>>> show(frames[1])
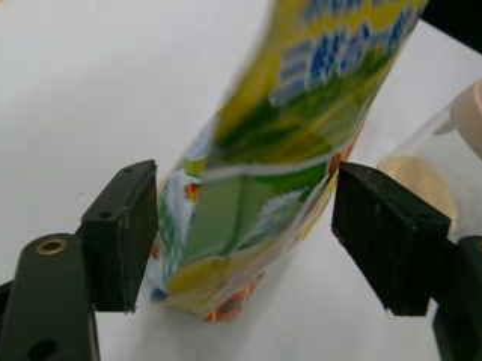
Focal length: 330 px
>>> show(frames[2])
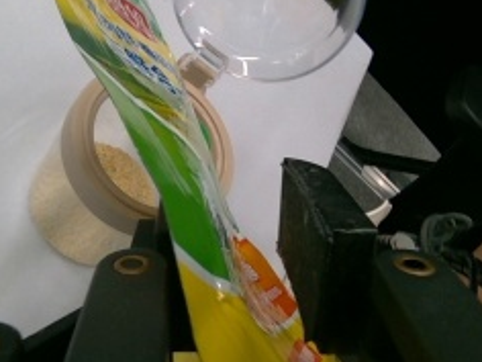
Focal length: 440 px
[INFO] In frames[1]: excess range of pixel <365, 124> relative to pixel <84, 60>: 7.8 centimeters
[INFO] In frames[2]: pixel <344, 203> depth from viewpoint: 8.8 centimeters
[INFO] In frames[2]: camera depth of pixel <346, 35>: 19.6 centimeters
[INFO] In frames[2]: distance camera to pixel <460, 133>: 40.0 centimeters
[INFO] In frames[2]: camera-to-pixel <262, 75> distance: 21.0 centimeters
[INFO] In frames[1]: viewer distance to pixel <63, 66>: 22.9 centimeters
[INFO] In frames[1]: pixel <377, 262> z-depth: 8.4 centimeters
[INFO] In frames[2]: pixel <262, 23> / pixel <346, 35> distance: 3.7 centimeters
